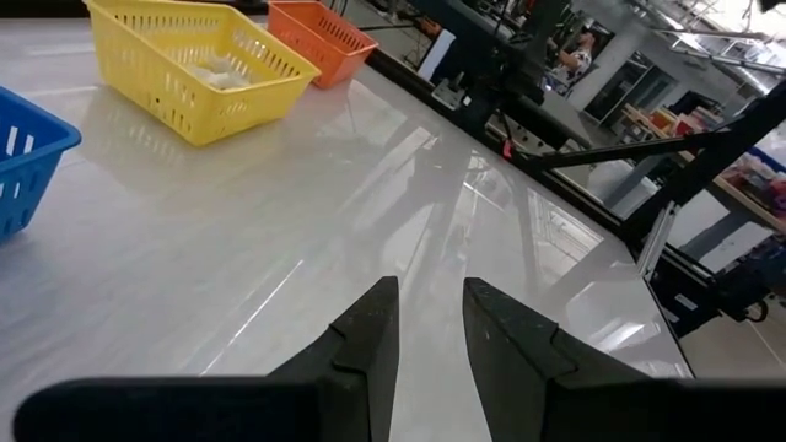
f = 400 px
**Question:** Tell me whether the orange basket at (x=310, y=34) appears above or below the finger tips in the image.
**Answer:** above

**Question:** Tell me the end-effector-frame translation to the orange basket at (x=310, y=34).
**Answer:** 11.3 cm left, 10.6 cm up, 41.4 cm forward

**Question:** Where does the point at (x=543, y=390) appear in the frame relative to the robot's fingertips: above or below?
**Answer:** below

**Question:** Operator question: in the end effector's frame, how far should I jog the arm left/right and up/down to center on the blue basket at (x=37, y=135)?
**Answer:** 16.5 cm left, 3.4 cm up

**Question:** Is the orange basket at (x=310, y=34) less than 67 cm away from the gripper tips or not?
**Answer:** yep

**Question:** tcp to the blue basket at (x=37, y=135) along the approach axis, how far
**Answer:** about 7.6 cm

